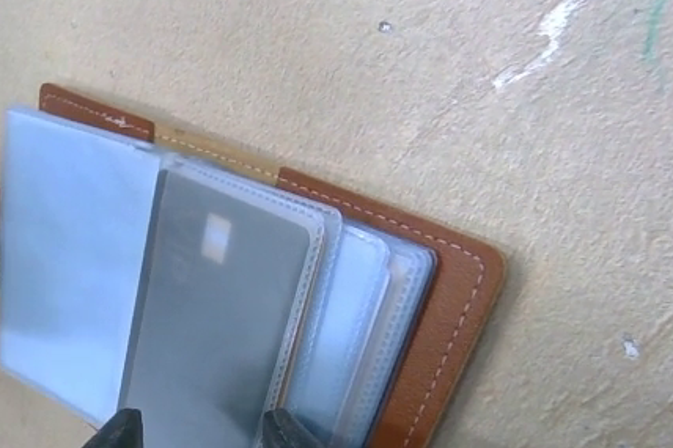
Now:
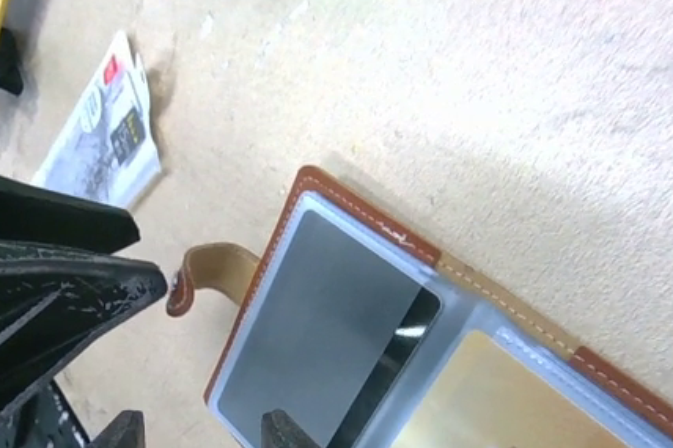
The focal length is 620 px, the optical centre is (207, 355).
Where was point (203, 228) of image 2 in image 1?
out of view
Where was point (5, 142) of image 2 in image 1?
out of view
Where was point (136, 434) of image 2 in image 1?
on the gripper
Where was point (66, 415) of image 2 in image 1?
out of view
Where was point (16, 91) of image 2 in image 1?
out of view
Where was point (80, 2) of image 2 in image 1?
out of view
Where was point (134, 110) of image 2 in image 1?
out of view
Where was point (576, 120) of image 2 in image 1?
out of view
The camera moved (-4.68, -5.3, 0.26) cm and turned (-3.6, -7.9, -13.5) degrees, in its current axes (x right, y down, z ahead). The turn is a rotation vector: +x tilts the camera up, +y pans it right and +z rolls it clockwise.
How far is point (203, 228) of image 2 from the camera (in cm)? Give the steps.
In image 1: out of view, so can't triangulate
Estimated depth ≈ 26.5 cm
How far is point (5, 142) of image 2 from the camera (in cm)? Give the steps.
In image 1: out of view, so can't triangulate
Estimated depth ≈ 45.1 cm
